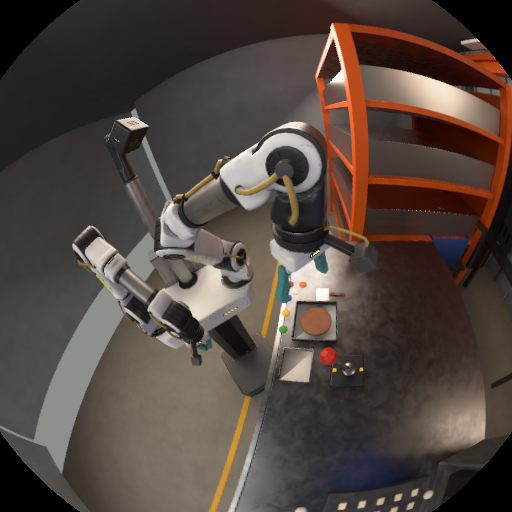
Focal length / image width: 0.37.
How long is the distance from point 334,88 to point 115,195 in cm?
447.9

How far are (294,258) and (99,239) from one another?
0.467 m

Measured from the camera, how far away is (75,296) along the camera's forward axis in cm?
235.6

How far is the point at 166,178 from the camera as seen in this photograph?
3930 millimetres

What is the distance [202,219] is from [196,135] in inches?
152.26

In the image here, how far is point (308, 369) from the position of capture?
0.695 m

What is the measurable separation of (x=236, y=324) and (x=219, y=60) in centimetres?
396.7

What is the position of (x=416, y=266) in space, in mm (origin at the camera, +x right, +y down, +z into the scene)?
(1049, 69, 907)

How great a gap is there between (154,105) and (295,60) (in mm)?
2922

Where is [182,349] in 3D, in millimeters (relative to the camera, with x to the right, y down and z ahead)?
(-809, 1030, 1776)

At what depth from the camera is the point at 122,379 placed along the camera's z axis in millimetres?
1516

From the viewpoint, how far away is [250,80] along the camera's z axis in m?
2.187

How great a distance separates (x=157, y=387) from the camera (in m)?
1.445

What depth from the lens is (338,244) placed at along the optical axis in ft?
0.626

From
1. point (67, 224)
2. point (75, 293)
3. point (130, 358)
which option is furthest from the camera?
point (75, 293)

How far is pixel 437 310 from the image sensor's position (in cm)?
65.6

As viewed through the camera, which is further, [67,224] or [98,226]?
[98,226]

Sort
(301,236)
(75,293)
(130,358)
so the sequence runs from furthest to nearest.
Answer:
1. (75,293)
2. (130,358)
3. (301,236)

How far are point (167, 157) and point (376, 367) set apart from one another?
4747 mm

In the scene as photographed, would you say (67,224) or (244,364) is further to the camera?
(67,224)

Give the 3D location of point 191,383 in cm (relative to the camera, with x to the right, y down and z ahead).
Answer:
(-63.2, 125.0, 146.4)

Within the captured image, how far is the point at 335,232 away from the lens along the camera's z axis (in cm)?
265.6

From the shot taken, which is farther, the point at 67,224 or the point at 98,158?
the point at 98,158
